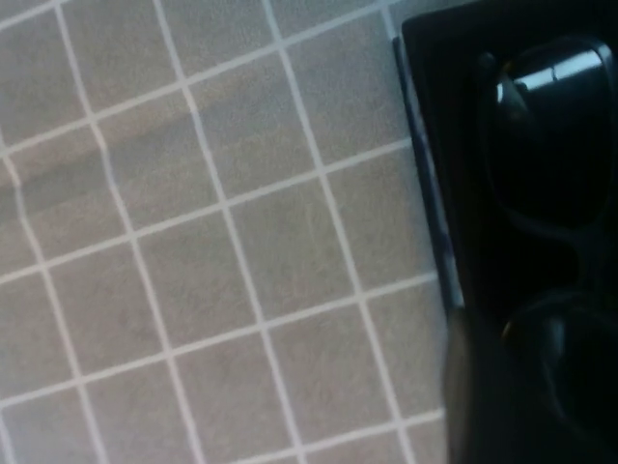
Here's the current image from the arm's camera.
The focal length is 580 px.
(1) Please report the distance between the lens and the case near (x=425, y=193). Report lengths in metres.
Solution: Roughly 0.211 m.
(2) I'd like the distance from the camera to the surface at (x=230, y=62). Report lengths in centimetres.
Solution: Roughly 22.1 cm.
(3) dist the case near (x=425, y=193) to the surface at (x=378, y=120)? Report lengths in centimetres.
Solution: Roughly 3.2 cm.
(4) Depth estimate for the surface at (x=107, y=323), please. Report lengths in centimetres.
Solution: Roughly 23.3 cm.
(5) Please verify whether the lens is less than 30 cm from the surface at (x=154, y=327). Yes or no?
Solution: Yes.
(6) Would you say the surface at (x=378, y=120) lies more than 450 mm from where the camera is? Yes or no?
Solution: No.
